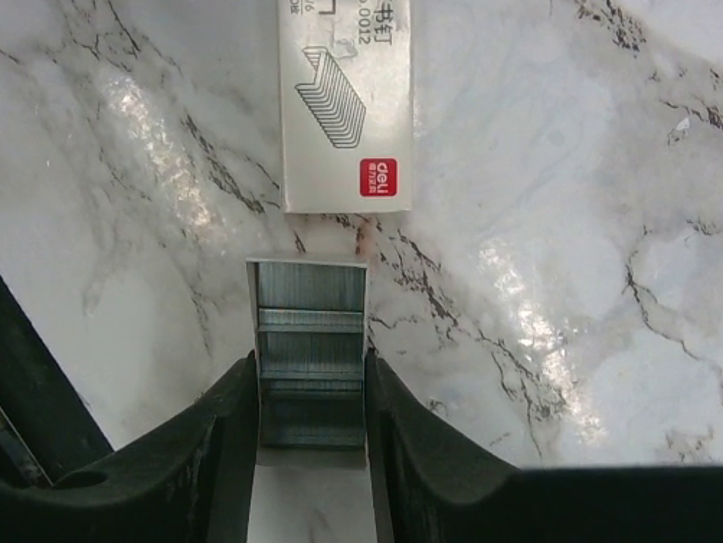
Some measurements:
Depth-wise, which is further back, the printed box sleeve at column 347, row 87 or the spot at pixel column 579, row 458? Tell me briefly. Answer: It would be the spot at pixel column 579, row 458.
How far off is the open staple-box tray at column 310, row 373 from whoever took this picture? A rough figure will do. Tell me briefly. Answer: Somewhere near 6 inches.
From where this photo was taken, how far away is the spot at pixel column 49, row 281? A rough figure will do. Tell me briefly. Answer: Maybe 6 inches.
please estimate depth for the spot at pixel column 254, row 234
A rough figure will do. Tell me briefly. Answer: 6 inches, roughly.
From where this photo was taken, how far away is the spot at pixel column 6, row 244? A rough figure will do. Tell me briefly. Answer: It's about 6 inches away.
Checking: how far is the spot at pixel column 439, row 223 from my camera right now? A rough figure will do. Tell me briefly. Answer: It's 6 inches away.
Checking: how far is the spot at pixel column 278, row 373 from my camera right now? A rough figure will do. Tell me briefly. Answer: It's roughly 6 inches from the lens.
